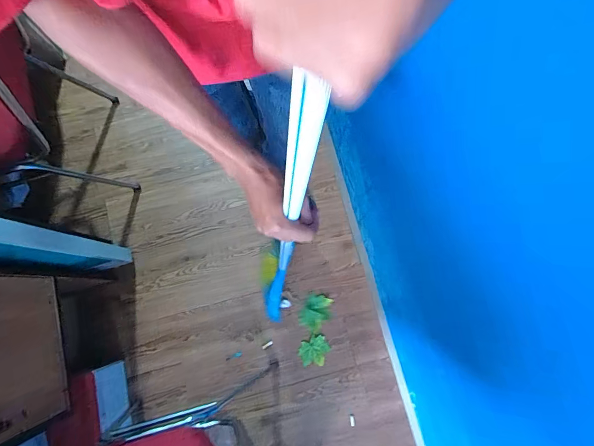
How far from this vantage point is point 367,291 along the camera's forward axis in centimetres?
121.9

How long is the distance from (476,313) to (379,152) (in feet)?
1.329

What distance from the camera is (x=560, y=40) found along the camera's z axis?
0.417 m

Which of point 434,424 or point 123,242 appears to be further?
point 123,242

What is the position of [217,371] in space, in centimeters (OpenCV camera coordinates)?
(-28.5, 53.2, 117.9)

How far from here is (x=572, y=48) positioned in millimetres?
403

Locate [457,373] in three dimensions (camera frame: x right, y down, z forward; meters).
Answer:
(0.326, 0.304, 0.665)

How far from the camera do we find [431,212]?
709 millimetres

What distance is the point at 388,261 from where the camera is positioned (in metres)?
0.912

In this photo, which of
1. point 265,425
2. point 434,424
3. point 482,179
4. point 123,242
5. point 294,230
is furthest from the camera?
point 123,242

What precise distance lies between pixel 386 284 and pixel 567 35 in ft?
2.387

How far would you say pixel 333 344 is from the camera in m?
1.178

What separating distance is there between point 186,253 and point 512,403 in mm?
1078

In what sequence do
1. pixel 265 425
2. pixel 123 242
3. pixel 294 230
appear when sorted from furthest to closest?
pixel 123 242, pixel 265 425, pixel 294 230

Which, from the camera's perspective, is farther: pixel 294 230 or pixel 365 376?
pixel 365 376

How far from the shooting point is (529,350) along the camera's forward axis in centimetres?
54.3

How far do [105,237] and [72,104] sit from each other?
580 millimetres

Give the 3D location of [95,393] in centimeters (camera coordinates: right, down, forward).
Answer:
(-61.6, 52.2, 100.6)

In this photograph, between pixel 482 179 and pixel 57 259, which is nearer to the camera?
pixel 482 179

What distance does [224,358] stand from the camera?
119.1cm

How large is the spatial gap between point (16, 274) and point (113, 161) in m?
0.666

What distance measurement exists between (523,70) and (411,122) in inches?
9.47

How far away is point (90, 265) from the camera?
3.351 feet
